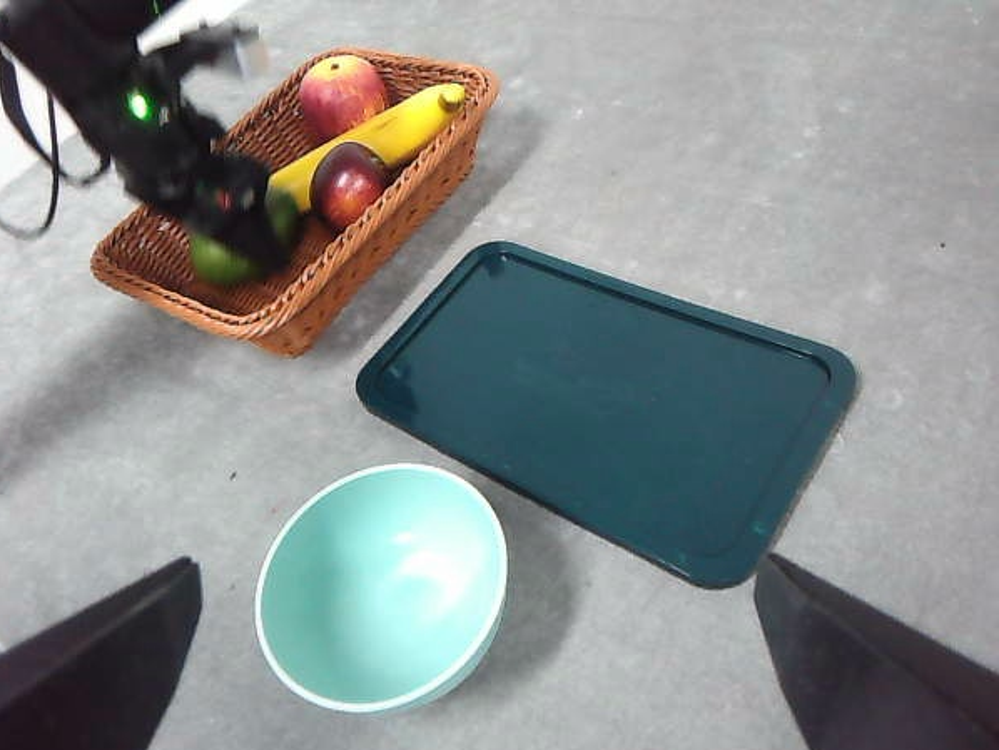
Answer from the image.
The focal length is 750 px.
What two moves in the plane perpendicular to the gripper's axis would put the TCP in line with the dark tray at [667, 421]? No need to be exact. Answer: right: 11 cm, then down: 9 cm
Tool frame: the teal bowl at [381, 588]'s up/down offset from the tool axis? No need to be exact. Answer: down: 17 cm
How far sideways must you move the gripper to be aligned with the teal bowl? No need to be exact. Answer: left: 5 cm
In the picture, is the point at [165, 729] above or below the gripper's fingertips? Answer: below
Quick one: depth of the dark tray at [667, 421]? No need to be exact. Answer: 42 cm
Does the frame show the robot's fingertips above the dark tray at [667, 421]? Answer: no
